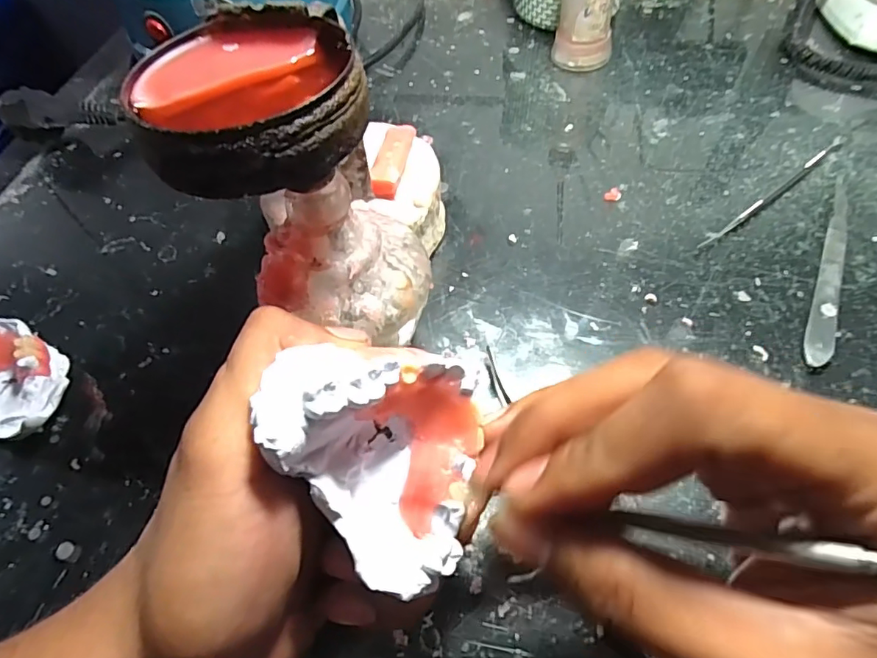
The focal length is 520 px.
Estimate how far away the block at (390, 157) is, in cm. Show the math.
Edge pixels: (404, 124), (378, 198)
Actual size ≈ 4.2 cm
Apparent size = √((404 - 378)² + (198 - 124)²) = 78 px
Depth = focal length × actual size / apparent size = 520 × 4.2 / 78 = 28.0 cm
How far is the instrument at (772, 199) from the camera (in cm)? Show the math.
Edge pixels: (697, 253), (841, 142)
Actual size ≈ 10.8 cm
Apparent size = √((841 - 697)² + (253 - 142)²) = 182 px
Depth = focal length × actual size / apparent size = 520 × 10.8 / 182 = 30.9 cm
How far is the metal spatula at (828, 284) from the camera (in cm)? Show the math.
Edge pixels: (838, 178), (817, 368)
Actual size ≈ 10.2 cm
Apparent size = √((838 - 817)² + (368 - 178)²) = 191 px
Depth = focal length × actual size / apparent size = 520 × 10.2 / 191 = 27.8 cm
